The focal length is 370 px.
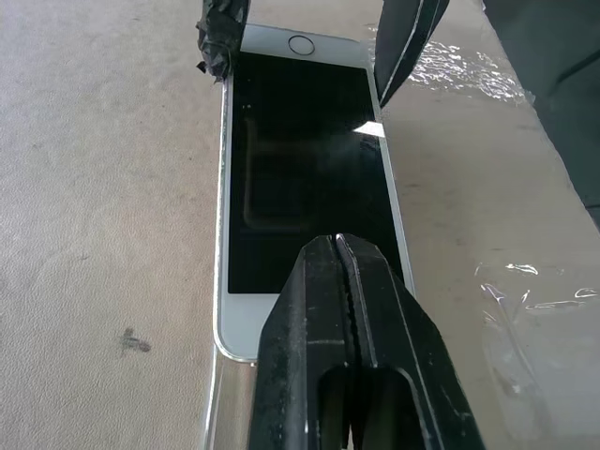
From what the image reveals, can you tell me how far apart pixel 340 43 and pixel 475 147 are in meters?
0.075

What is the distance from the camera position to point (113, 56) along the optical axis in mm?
152

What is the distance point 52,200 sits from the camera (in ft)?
0.375

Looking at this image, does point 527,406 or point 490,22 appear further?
point 490,22

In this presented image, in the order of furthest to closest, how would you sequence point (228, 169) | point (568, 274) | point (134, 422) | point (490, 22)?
point (490, 22) > point (568, 274) > point (228, 169) > point (134, 422)

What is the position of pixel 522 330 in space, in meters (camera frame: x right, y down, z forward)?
(0.073, 0.034, 0.120)

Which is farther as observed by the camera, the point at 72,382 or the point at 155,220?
the point at 155,220

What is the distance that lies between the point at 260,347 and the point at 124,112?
11.4 centimetres

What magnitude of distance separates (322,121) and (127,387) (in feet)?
0.323

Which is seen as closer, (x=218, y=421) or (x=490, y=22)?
(x=218, y=421)

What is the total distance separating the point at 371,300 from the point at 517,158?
5.52 inches

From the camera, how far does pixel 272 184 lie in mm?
117

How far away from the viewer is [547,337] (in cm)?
12.1

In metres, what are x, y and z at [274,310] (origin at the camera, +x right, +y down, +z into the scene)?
(-0.005, 0.016, 0.070)

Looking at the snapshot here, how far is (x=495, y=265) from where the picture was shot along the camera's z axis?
0.434 ft

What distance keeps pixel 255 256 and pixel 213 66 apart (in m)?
0.066

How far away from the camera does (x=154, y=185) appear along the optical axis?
0.123 meters

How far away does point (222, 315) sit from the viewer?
0.323ft

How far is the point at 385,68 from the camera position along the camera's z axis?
0.457 ft

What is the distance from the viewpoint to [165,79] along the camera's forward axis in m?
0.151

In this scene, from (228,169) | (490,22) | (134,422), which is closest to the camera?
(134,422)

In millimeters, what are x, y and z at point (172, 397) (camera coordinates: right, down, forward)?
(-32, 43, 92)
